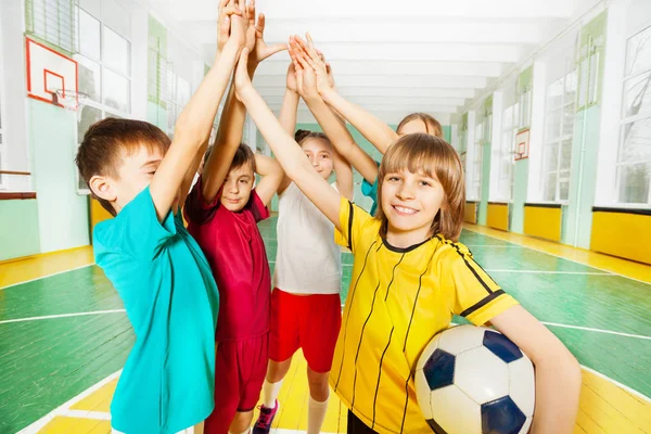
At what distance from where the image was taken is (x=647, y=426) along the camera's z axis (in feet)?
5.16

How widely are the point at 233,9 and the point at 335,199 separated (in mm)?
610

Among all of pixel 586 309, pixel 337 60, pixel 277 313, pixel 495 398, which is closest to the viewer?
pixel 495 398

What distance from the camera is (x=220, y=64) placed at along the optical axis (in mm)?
889

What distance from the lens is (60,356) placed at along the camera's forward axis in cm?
208

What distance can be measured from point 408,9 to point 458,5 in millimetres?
871

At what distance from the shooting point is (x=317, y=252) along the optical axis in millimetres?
1538

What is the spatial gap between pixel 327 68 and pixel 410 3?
234 inches

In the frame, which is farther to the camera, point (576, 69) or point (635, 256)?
point (576, 69)

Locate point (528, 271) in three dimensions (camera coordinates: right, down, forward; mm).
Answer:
(2624, 707, 4410)

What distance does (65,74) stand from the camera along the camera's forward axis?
4.88m

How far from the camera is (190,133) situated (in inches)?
31.4

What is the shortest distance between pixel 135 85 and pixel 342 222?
6.99 metres

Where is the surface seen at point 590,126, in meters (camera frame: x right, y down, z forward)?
(4.86, -1.66, 6.26)

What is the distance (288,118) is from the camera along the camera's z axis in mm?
1346

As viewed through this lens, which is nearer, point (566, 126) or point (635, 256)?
point (635, 256)

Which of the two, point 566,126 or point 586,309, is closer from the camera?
point 586,309

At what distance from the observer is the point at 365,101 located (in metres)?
12.3

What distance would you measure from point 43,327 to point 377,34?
24.4ft

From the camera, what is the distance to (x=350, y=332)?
1.00 m

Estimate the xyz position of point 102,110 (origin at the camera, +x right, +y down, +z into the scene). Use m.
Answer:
(-3.72, -1.78, 5.70)

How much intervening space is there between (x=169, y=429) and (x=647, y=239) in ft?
20.8

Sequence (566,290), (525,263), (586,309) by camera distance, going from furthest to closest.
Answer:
(525,263), (566,290), (586,309)
